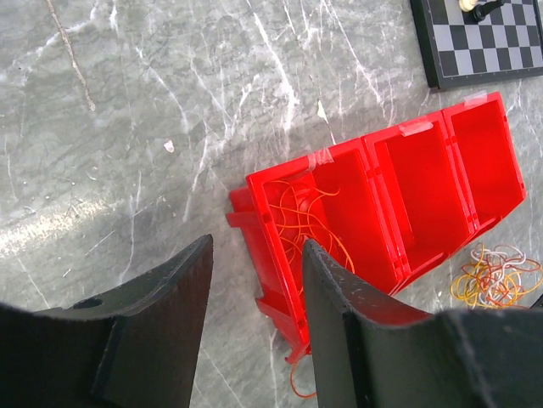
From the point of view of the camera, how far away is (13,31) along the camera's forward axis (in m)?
0.251

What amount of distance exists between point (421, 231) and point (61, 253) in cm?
38.3

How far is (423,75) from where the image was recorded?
462mm

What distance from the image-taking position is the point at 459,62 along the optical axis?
0.467m

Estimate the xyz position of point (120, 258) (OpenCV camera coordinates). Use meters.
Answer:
(-0.125, 0.044, 0.277)

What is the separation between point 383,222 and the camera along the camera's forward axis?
1.003 ft

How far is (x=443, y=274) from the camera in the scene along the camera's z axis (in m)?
0.457

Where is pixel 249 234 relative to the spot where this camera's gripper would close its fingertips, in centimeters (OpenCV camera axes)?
(-1.4, 0.8, 15.4)

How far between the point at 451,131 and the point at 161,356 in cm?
37.2

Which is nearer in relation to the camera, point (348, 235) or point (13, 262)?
point (13, 262)

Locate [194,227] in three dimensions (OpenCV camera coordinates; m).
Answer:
(-0.070, 0.020, 0.306)

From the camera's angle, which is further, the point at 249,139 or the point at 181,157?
the point at 249,139

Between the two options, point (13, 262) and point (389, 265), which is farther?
point (389, 265)

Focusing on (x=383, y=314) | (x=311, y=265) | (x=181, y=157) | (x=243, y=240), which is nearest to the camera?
(x=383, y=314)

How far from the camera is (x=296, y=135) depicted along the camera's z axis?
0.361m

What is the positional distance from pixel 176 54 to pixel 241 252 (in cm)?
19.6

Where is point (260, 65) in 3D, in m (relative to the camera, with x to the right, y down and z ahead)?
(-0.011, -0.147, 0.346)

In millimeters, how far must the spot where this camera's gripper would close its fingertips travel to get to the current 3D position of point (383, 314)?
85

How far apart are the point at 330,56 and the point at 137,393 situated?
39.6 centimetres

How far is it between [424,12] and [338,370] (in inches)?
19.98

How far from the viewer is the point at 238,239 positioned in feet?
1.068

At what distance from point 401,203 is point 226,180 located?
231 mm

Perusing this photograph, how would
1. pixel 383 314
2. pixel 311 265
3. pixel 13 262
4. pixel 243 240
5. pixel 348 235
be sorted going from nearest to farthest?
pixel 383 314 → pixel 311 265 → pixel 13 262 → pixel 243 240 → pixel 348 235

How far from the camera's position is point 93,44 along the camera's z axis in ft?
0.904

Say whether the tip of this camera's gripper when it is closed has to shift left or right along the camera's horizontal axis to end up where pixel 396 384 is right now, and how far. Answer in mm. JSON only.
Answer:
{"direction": "right", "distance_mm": 25}

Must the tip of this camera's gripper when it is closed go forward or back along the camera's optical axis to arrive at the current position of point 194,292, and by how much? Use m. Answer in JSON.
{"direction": "back", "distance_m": 0.034}

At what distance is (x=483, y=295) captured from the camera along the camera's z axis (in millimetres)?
484
